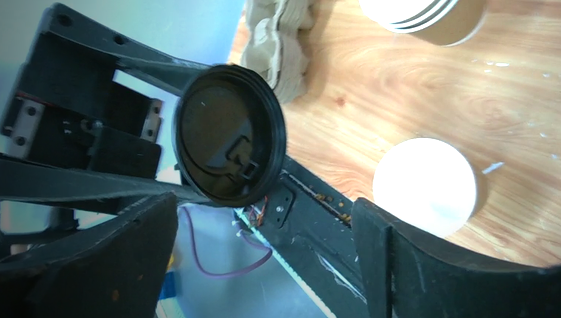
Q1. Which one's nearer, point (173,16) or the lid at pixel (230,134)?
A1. lid at pixel (230,134)

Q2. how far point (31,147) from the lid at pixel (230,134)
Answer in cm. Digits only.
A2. 13

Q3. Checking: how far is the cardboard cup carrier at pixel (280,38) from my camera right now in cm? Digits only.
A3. 45

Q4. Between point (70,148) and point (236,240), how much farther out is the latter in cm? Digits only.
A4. 41

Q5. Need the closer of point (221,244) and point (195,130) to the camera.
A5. point (195,130)

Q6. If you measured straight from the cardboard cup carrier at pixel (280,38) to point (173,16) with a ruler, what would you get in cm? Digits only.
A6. 34

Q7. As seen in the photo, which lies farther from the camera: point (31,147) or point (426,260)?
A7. point (31,147)

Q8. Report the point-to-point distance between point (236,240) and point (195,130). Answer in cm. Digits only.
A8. 47

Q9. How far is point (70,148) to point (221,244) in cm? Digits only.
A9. 49

